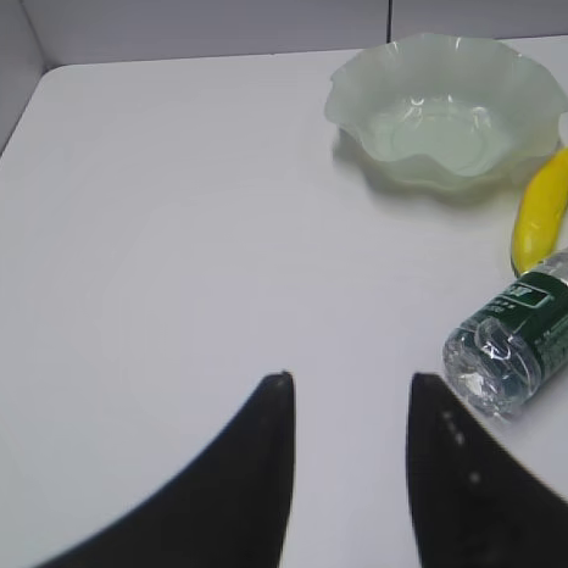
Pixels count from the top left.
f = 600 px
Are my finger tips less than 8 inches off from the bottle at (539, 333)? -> No
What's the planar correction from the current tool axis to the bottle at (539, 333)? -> Right 4.4 inches; down 3.5 inches
